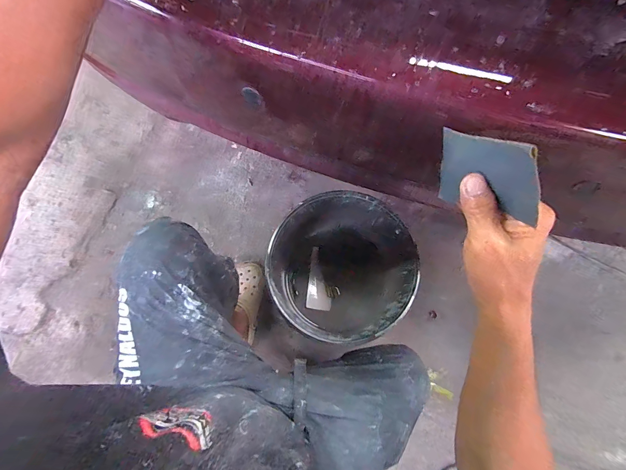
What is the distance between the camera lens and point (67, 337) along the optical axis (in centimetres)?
83.7

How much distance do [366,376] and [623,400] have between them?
0.749 metres

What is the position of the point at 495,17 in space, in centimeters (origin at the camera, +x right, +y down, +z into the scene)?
(16.6, -19.9, 27.1)

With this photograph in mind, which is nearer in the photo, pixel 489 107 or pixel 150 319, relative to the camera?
pixel 489 107

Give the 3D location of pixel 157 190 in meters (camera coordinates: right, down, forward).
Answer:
(-0.503, -0.143, 0.959)

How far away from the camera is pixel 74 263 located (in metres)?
0.879

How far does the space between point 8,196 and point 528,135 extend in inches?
17.69

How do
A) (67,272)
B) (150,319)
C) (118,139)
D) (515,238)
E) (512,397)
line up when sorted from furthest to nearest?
1. (118,139)
2. (67,272)
3. (150,319)
4. (512,397)
5. (515,238)

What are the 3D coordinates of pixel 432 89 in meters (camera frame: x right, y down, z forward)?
(0.113, -0.136, 0.278)

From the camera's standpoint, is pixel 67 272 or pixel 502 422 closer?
pixel 502 422

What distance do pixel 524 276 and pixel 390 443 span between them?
17.43 inches

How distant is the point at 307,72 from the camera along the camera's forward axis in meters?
0.301

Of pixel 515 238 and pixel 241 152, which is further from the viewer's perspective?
pixel 241 152

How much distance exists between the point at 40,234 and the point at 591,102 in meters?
1.230

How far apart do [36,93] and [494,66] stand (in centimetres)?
39.1

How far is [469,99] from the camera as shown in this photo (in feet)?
0.904

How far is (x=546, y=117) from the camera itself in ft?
0.863

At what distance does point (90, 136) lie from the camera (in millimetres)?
971

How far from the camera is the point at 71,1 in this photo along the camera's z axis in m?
0.236

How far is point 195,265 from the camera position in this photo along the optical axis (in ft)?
1.514

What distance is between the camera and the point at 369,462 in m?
0.503

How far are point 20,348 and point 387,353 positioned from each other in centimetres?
99.0

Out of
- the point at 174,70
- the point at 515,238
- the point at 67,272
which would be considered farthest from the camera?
the point at 67,272
